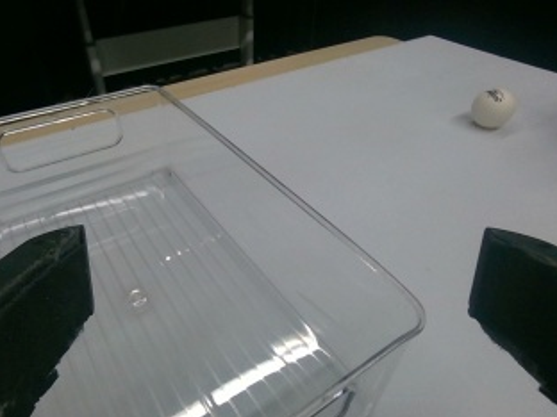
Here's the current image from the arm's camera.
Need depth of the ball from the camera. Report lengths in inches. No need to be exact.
15in.
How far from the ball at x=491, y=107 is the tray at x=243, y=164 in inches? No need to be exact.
12in.
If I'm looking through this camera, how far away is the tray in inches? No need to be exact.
9in.
